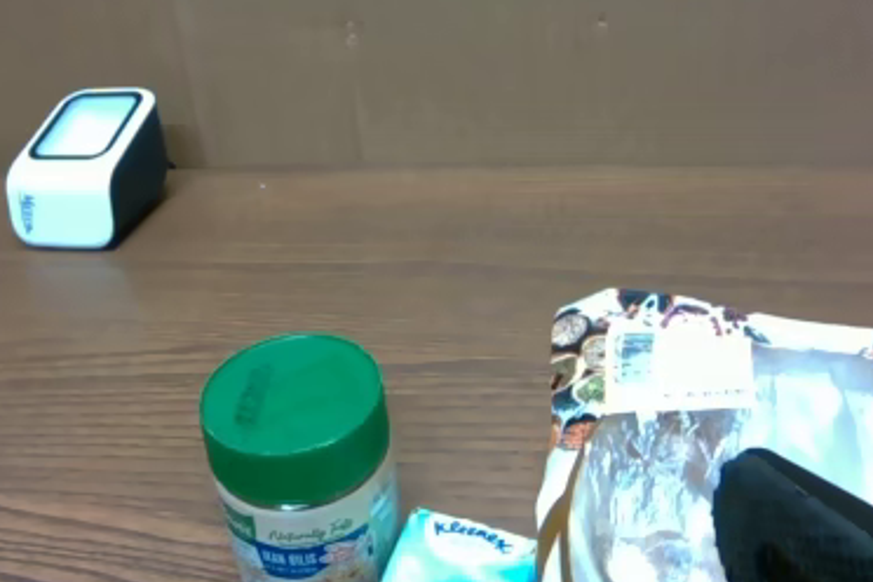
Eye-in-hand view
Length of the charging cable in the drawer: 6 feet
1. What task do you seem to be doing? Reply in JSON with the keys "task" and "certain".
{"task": "handling or reaching for packaged goods on a table", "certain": false}
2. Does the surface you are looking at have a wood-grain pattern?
Yes, it does.
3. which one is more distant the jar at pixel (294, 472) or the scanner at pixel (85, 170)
the scanner
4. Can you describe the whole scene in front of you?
On a brown wood-grain surface there is a container with a green lid, a small Kleenex pack and a shiny plastic-fronted bag with a label on it. A white and black boxy device sits at the back left, in front of a plain brownish wall. Part of a dark object, probably my gripper, shows at the lower right.
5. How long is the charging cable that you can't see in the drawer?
The charging cable is 6 feet long.
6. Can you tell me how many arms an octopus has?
An octopus has eight arms.
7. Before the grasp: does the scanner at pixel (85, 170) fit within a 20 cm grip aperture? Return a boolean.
true
